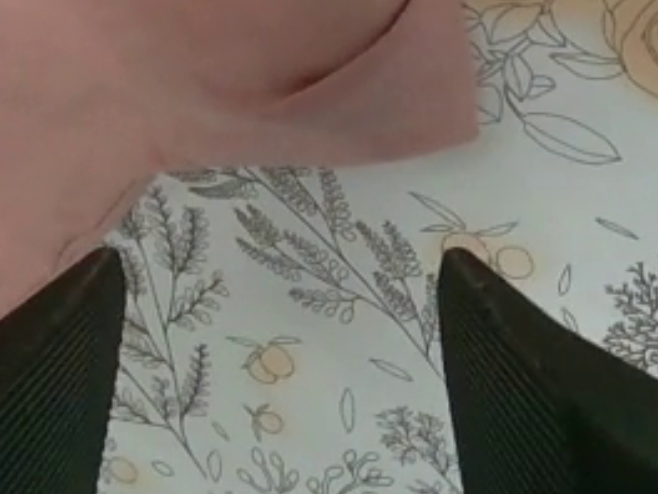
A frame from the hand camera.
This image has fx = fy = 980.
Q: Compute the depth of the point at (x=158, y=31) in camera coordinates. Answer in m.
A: Looks like 0.214 m.
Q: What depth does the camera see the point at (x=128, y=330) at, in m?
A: The point at (x=128, y=330) sits about 0.261 m away.
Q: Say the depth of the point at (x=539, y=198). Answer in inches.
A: 8.2 in from the camera.
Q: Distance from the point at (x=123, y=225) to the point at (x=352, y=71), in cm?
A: Best guess: 7.8 cm.
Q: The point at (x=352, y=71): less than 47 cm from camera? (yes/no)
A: yes
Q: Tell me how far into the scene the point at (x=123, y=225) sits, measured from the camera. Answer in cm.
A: About 24.4 cm from the camera.
